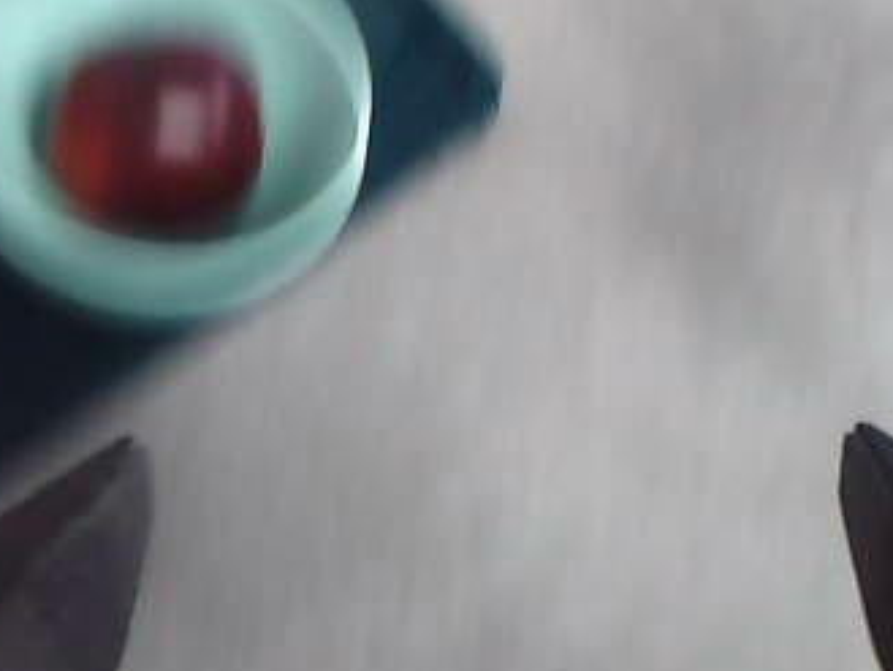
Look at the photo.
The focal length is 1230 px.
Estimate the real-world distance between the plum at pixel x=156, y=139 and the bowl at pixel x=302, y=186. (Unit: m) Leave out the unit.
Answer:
0.047
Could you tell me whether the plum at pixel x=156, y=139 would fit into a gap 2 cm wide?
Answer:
No
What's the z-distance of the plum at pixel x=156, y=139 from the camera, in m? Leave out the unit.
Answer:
0.354
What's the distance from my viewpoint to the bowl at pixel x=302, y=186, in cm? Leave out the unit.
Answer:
37.8
